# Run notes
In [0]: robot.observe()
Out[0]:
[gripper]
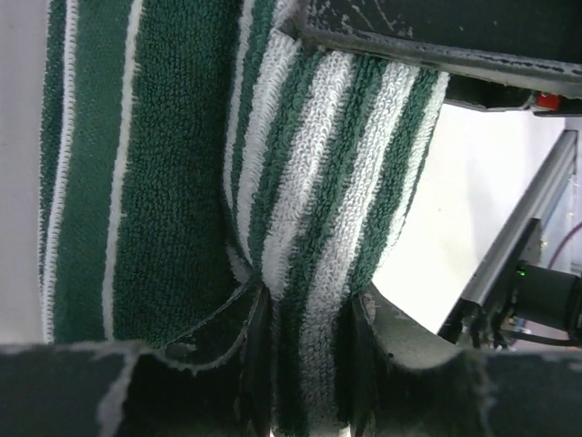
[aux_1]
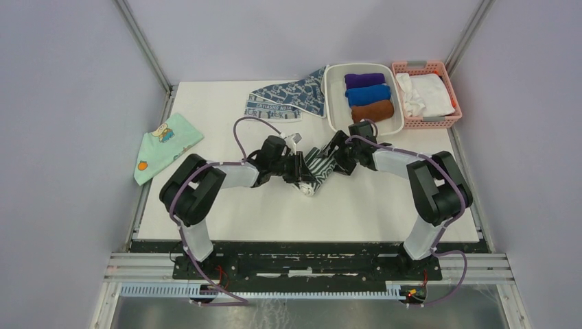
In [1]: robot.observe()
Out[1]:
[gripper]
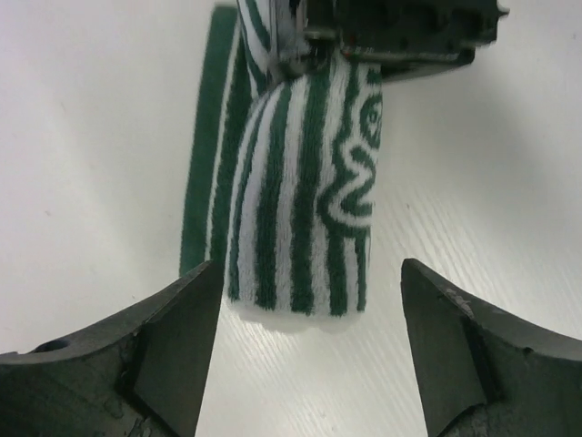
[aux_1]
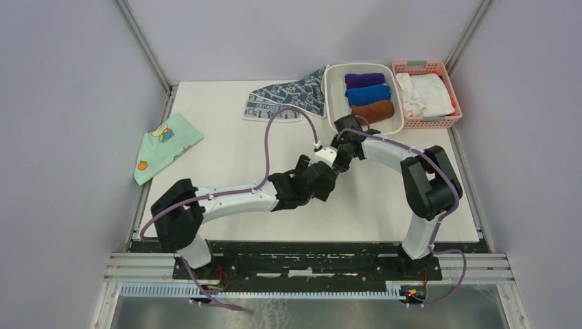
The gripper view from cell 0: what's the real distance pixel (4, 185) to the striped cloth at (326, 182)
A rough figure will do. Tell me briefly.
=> Somewhere around 87 millimeters.
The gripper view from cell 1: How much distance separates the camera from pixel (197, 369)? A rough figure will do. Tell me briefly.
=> 118 millimeters or so.
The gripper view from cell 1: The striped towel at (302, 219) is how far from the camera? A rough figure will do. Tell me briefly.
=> The depth is 208 millimeters.
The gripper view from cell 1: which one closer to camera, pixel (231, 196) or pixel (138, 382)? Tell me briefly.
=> Closer: pixel (138, 382)
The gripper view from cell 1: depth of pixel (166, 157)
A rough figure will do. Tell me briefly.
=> 257 millimeters from the camera.
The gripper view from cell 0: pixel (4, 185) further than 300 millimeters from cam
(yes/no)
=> no
